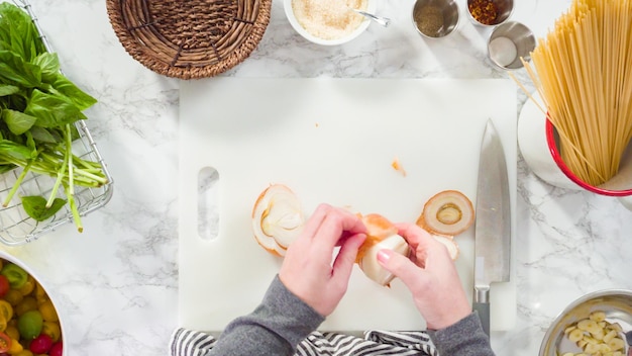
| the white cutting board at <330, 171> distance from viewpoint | 1.2 metres |
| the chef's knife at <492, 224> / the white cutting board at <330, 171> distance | 0.2 metres |
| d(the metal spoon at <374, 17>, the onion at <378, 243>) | 0.3 metres |
